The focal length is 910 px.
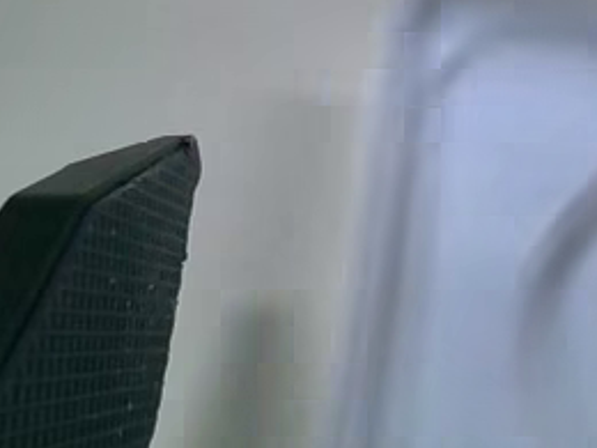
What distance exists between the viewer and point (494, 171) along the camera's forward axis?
0.427ft

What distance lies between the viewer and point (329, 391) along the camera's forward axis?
0.119 m

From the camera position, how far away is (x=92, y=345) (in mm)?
77

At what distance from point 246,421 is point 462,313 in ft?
0.101

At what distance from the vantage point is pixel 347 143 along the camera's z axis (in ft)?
0.436

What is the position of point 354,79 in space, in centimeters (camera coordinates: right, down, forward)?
(0.9, -2.2, 13.8)

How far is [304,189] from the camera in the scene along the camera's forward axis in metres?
0.130

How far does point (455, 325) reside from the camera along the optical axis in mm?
122

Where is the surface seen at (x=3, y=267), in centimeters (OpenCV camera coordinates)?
(-2.2, 0.3, 7.3)

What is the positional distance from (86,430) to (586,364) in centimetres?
6.8

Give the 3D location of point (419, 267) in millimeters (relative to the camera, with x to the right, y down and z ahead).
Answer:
(17, 6, 125)

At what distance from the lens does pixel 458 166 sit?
131 millimetres

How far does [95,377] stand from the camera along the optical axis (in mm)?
77

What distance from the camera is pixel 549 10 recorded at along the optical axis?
141 millimetres

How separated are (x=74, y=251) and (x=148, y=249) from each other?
1.6 centimetres
